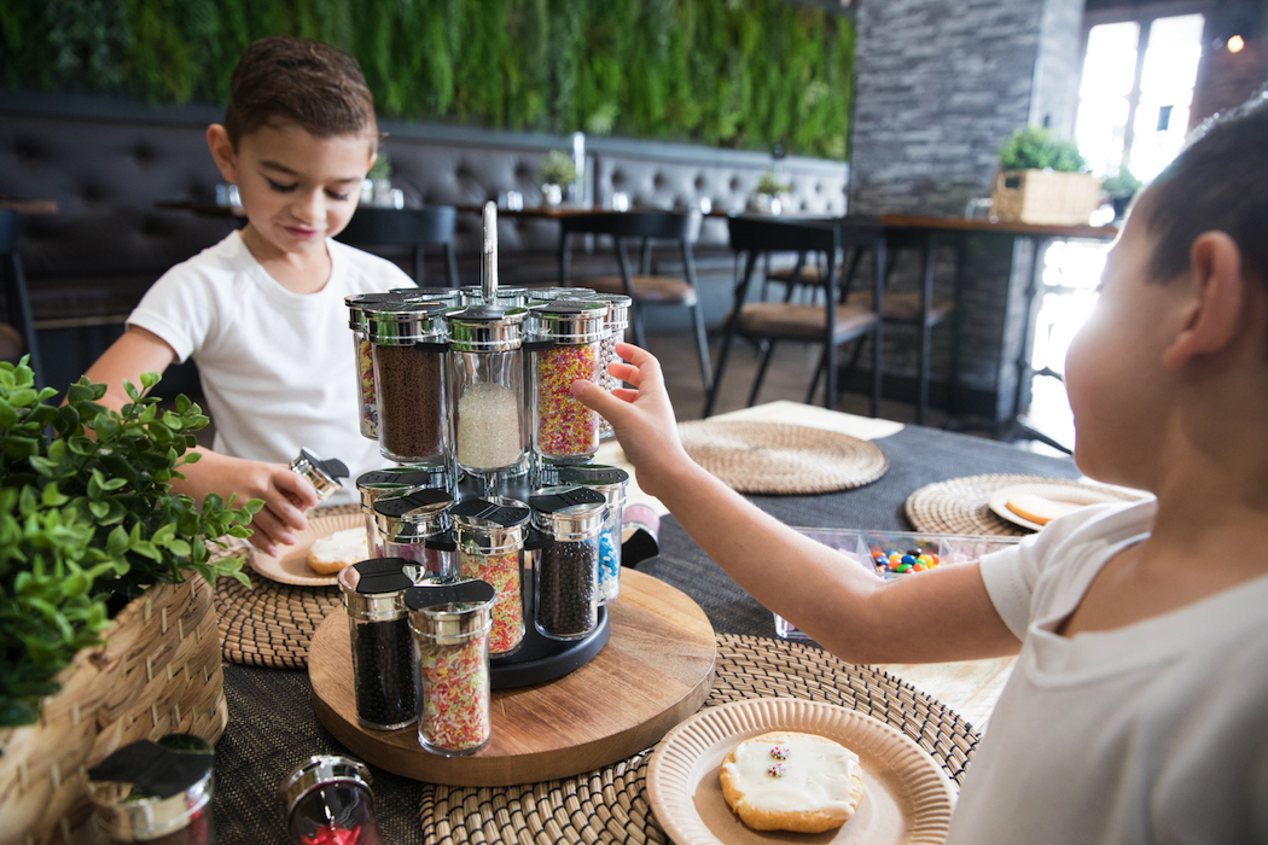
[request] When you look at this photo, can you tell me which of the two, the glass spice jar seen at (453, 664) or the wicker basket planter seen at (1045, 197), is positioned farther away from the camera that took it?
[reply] My answer is the wicker basket planter.
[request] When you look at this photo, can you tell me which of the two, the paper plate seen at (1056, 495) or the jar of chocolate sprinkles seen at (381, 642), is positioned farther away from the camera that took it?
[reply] My answer is the paper plate.
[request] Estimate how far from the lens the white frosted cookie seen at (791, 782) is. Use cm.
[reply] Somewhere near 55.6 cm.
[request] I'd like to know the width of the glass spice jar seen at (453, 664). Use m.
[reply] roughly 0.039 m
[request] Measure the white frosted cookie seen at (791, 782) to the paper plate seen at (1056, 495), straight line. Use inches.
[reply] I'd say 22.8 in.
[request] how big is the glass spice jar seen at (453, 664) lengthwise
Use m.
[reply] It's 0.097 m long.
